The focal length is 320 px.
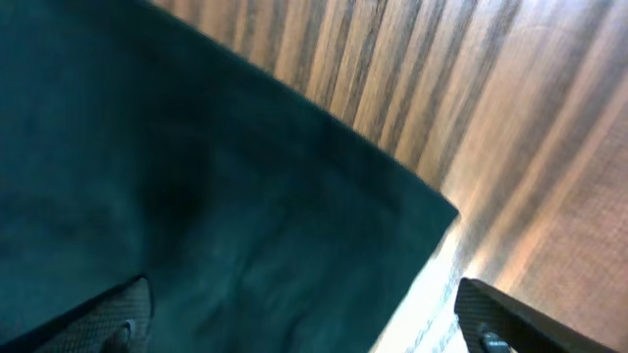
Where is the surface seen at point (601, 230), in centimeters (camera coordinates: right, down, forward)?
(9.8, 1.9, 10.6)

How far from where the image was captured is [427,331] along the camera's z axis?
121 millimetres

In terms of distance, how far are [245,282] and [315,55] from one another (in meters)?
0.077

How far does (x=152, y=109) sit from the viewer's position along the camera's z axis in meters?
0.088

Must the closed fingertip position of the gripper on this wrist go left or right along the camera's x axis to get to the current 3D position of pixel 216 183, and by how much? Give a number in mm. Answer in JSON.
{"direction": "left", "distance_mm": 28}

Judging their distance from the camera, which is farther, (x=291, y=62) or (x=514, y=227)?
(x=514, y=227)

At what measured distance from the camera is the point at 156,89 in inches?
3.37

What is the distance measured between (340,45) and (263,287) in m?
0.081

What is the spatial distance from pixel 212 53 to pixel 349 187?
0.053 meters

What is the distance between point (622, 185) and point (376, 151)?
3.16 inches

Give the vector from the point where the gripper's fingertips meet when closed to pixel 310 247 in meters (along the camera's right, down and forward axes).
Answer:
(0.000, -0.011, 0.010)

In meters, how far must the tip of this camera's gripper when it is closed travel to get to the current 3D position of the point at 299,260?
0.014

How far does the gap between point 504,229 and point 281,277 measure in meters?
0.076

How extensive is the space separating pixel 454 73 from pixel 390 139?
2.4 cm

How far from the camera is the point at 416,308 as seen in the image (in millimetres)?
116

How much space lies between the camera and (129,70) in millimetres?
83

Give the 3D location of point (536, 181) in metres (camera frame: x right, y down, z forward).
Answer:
(0.070, 0.002, 0.097)

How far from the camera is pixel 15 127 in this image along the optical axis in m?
0.087

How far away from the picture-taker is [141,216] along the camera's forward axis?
10.1cm

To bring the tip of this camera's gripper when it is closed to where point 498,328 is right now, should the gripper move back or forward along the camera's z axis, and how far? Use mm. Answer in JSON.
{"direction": "back", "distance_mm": 19}

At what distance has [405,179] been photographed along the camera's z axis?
95 mm

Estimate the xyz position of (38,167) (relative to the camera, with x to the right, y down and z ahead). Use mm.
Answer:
(-80, -2, 92)

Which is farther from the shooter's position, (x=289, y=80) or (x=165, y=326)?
(x=165, y=326)

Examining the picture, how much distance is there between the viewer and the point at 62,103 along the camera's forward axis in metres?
0.085

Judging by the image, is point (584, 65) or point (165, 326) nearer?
point (584, 65)
